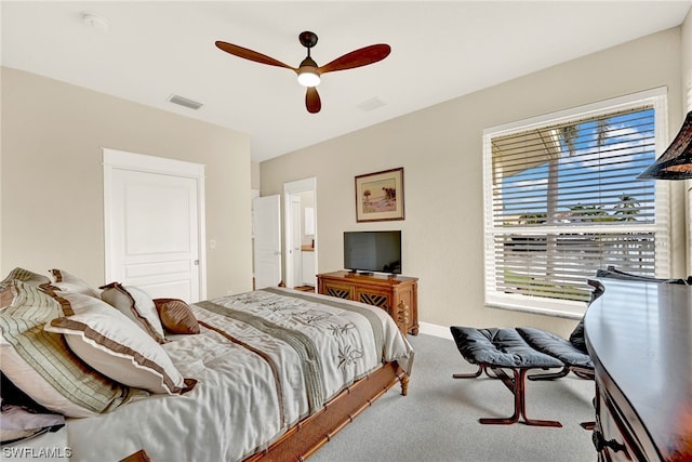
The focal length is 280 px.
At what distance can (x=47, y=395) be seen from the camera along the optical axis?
85 centimetres

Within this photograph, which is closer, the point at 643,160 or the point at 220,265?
the point at 643,160

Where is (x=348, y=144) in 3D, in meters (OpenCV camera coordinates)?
(0.04, -1.30, 4.27)

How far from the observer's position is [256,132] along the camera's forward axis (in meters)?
4.23

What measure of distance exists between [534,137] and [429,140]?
1072mm

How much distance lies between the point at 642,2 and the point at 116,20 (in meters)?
3.59

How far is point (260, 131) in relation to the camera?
419 centimetres

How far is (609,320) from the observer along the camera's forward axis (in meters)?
0.97

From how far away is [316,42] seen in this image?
2.18m

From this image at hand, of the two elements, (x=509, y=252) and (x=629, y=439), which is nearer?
(x=629, y=439)

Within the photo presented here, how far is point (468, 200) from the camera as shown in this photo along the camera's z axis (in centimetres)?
315

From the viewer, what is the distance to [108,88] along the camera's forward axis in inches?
114

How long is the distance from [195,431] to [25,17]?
2.89 m

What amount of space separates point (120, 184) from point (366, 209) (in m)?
2.93

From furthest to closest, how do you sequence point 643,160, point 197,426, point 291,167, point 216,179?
1. point 291,167
2. point 216,179
3. point 643,160
4. point 197,426

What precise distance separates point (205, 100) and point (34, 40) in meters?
1.30

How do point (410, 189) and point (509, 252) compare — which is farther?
point (410, 189)

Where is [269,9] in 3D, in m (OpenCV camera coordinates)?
(-0.51, -1.48, 1.90)

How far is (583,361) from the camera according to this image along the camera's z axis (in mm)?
1755

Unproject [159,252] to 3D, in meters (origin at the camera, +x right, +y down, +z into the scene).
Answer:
(-2.22, 0.26, 3.38)

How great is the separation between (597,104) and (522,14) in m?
1.11

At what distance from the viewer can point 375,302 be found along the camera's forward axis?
3203mm

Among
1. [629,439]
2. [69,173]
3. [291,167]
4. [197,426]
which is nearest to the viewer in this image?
[629,439]
